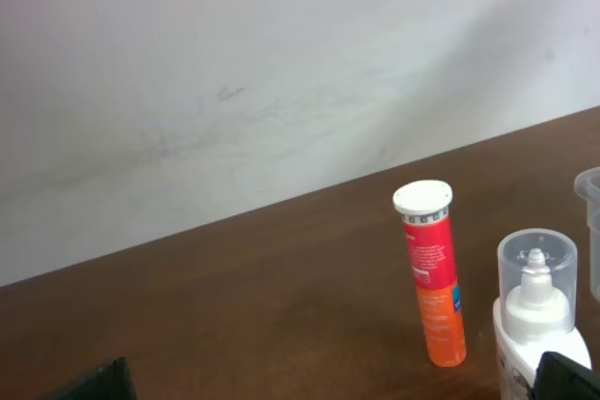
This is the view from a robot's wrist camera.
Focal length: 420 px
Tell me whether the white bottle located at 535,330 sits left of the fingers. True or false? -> False.
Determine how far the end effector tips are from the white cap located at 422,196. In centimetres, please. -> The gap is 16.3cm.
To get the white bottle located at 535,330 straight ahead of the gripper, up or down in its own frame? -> Shift down.
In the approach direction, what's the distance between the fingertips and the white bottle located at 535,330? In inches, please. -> It's 2.8in.
